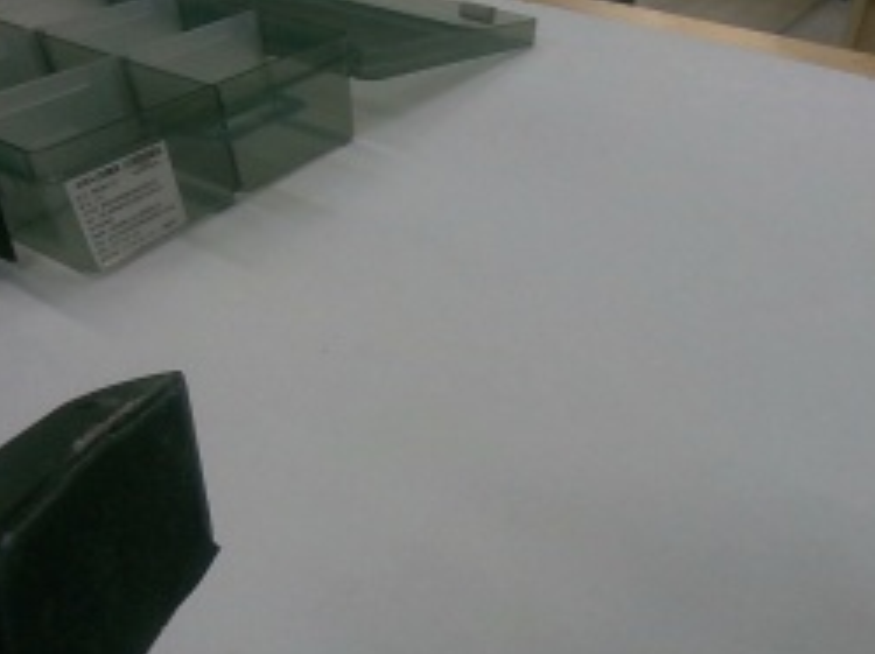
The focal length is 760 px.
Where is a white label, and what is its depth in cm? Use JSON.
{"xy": [124, 194], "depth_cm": 22.9}
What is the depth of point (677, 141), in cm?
32.0
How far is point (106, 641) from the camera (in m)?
0.069
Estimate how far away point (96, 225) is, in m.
0.226
